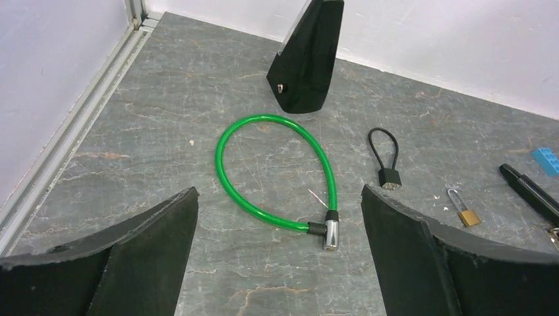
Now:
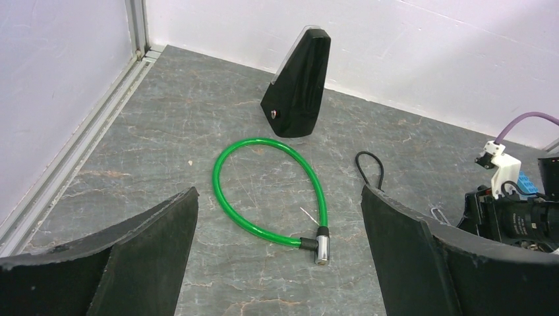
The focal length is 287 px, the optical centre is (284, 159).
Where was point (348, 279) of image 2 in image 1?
[358, 265]
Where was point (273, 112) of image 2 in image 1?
[280, 86]
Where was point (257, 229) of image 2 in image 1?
[262, 214]
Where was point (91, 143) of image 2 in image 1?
[88, 122]
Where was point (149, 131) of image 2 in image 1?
[148, 108]
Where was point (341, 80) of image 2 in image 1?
[354, 49]
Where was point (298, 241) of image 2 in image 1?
[306, 226]
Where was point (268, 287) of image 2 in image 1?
[274, 274]
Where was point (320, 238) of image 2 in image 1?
[329, 223]
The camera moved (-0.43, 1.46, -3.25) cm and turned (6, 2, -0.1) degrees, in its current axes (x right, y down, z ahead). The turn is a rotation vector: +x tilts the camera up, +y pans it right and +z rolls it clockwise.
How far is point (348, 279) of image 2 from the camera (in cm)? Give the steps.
Same point in image 1: (358, 265)
Lens distortion: small
Without the rotation = (358, 265) rotated by (-6, -2, 0.1) degrees = (350, 300)
Shift in y = 300 - 279 = 21 px
Pixels from centre = 300 - 159 = 141 px
Depth = (focal length * move down - pixels from centre * move ahead) / shift = (287 * 1.46 - 141 * (-3.25)) / 21 = (419.02 - (-458.25)) / 21 = 877.27 / 21 = 41.8 cm
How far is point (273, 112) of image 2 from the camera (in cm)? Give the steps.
Same point in image 1: (280, 86)
Lens distortion: small
Without the rotation = (280, 86) rotated by (-6, -2, 0.1) degrees = (270, 117)
Shift in y = 117 - 112 = 5 px, too small to triangulate
Estimated depth: about 56.8 cm
